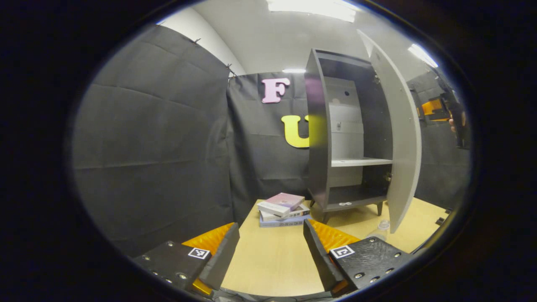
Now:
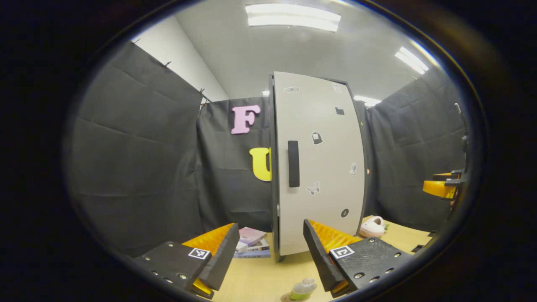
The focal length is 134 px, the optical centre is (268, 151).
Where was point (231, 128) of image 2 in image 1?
[262, 97]
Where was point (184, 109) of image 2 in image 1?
[215, 80]
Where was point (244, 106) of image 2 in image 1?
[274, 79]
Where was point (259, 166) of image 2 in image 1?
[291, 133]
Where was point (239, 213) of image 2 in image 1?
[271, 180]
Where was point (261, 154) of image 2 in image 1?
[292, 122]
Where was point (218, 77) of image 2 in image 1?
[238, 54]
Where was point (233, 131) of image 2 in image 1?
[264, 100]
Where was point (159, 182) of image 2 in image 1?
[191, 148]
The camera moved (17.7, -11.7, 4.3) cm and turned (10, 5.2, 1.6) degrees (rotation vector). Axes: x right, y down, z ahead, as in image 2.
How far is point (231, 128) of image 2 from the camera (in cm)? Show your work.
Match in image 1: (262, 97)
Lens distortion: too large to triangulate
Depth ≈ 123.8 cm
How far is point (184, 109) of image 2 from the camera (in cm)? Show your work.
Match in image 1: (215, 80)
Lens distortion: too large to triangulate
Depth ≈ 102.3 cm
